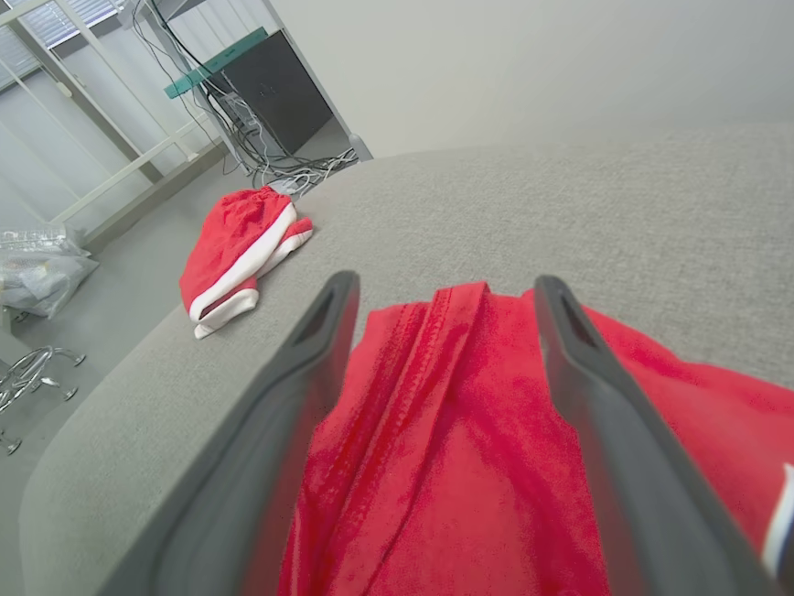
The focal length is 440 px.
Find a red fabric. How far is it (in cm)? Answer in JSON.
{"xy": [241, 217], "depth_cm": 44.4}
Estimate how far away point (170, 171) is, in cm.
273.8
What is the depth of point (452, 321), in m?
0.167
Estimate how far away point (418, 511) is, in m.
0.135
